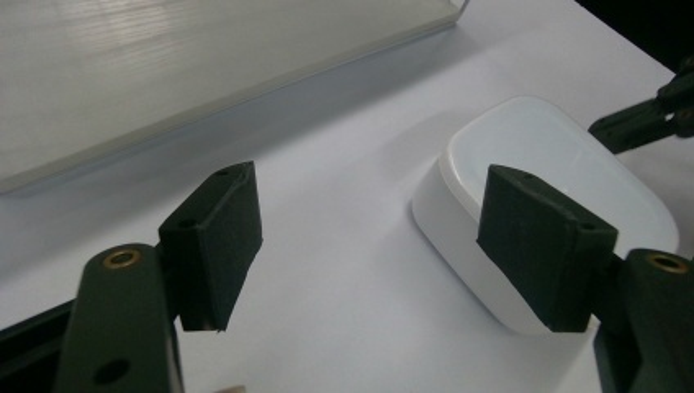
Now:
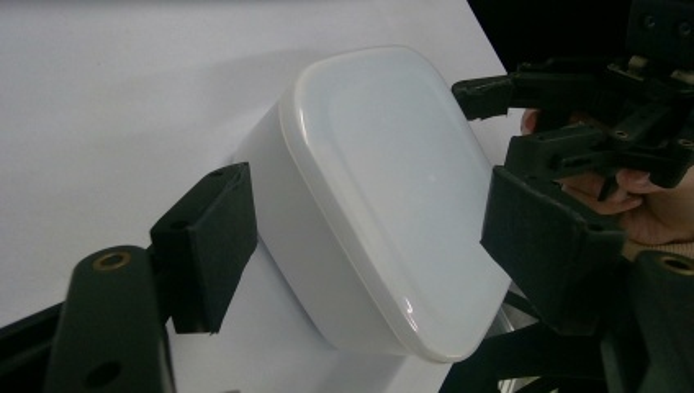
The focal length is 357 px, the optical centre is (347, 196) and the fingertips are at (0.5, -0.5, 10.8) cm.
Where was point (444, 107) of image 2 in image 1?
[573, 137]
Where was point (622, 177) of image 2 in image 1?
out of view
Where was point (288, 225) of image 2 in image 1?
[458, 238]
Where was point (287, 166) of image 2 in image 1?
[449, 196]
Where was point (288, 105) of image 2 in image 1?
[444, 155]
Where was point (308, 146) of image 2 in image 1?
[460, 182]
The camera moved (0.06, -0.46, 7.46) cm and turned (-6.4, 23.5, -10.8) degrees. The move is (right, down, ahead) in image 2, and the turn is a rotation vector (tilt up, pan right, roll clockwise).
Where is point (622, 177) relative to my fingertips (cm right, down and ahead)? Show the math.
Match in image 1: out of view, so can't triangulate
Depth ≈ 19.7 cm
Right of the camera ≈ 15.4 cm
Down from the camera ≈ -1.1 cm
Offset = (right, down, depth) - fingertips = (15.4, -1.1, 19.7) - (0.5, -0.5, 10.8) = (14.9, -0.6, 8.9) cm
Would the fingertips close on that exact spot? no
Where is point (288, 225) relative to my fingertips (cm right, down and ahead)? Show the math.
Match in image 1: (458, 238)
Lens distortion: small, but there's too little parallax to triangulate reliably
Depth ≈ 14.2 cm
Right of the camera = (x - centre x) * depth / focal length = (288 - 347) * 14.2 / 357 = -2.3 cm
Down from the camera = (y - centre y) * depth / focal length = (225 - 196) * 14.2 / 357 = 1.2 cm
Offset = (right, down, depth) - fingertips = (-2.3, 1.2, 14.2) - (0.5, -0.5, 10.8) = (-2.8, 1.7, 3.4) cm
Would the fingertips close on that exact spot? no
